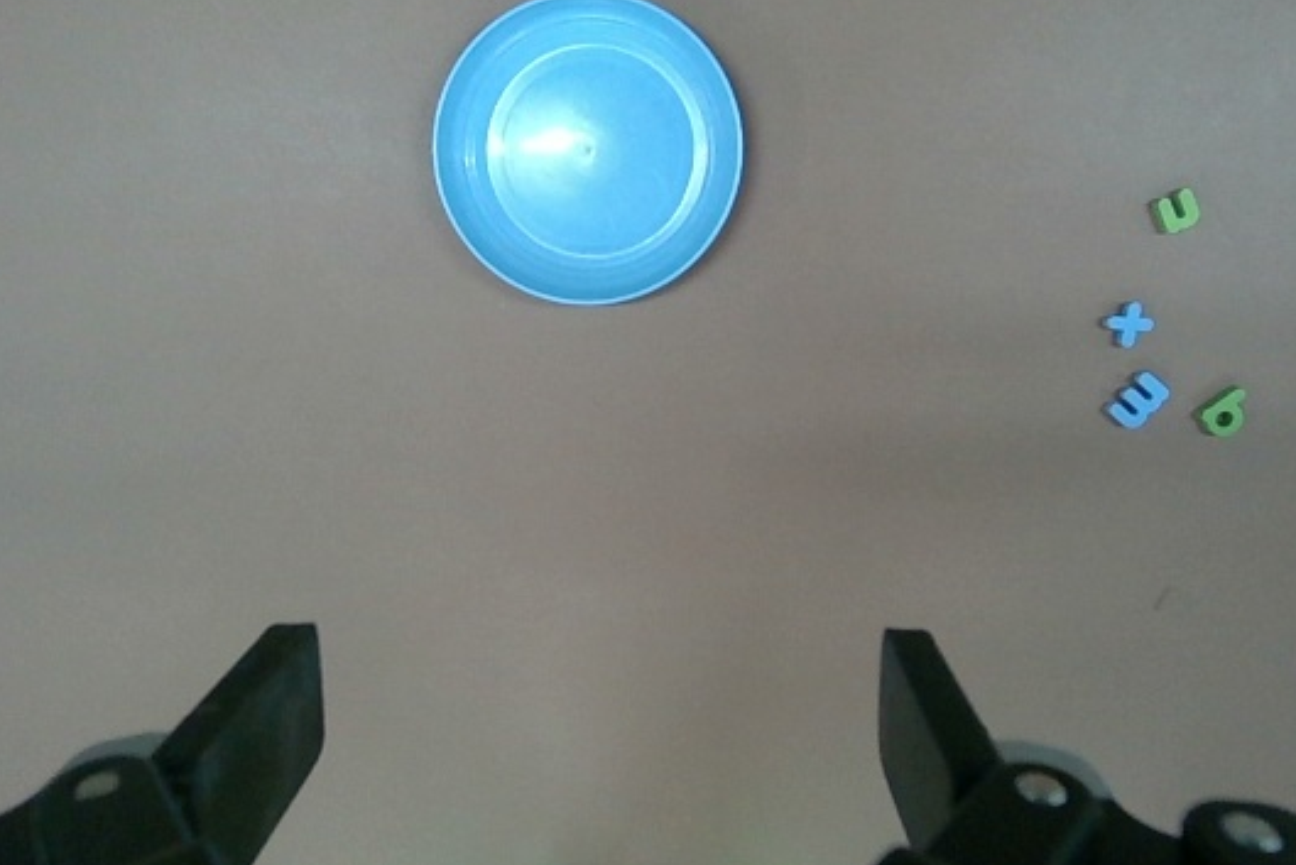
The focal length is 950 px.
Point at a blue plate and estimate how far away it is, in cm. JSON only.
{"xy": [589, 140], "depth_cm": 62.3}
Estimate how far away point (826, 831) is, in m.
0.686
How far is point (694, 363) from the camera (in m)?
0.646
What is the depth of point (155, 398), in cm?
66.3
